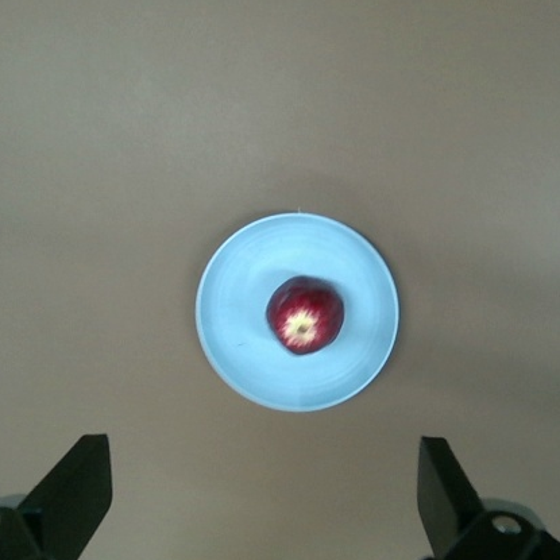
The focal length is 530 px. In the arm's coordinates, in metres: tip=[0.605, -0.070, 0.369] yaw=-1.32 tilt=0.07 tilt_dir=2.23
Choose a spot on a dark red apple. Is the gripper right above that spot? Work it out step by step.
Dark red apple: pixel (306, 308)
Where the gripper would land: (308, 302)
Gap right in the image ≈ -0.001 m
Gap up in the image ≈ -0.005 m
Image right, in the arm's axes = (cos(yaw), sin(yaw)) = (cos(-1.32), sin(-1.32)) = (0.248, -0.969)
Image up, in the arm's axes = (-sin(yaw), cos(yaw)) = (0.969, 0.248)
Move = gap right * image right + gap up * image up = -0.001 * (0.248, -0.969) + (-0.005) * (0.969, 0.248) = (-0.005, 0.000) m
Goal = tip + move = (0.605, -0.070) + (-0.005, 0.000) = (0.600, -0.070) m
Length of the move = sqrt((-0.005)^2 + 0.000^2) = 0.005 m
Lined up (within 0.02 m)? 0.005 < 0.02, so yes
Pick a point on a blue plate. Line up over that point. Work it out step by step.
Blue plate: pixel (280, 247)
Where the gripper would land: (308, 302)
Gap right in the image ≈ -0.031 m
Gap up in the image ≈ 0.043 m
Image right, in the arm's axes = (cos(yaw), sin(yaw)) = (cos(-1.32), sin(-1.32)) = (0.248, -0.969)
Image up, in the arm's axes = (-sin(yaw), cos(yaw)) = (0.969, 0.248)
Move = gap right * image right + gap up * image up = -0.031 * (0.248, -0.969) + 0.043 * (0.969, 0.248) = (0.034, 0.041) m
Goal = tip + move = (0.605, -0.070) + (0.034, 0.041) = (0.639, -0.029) m
Length of the move = sqrt(0.034^2 + 0.041^2) = 0.053 m
Lined up before moving (within 0.02 m)? 0.053 >= 0.02, so no
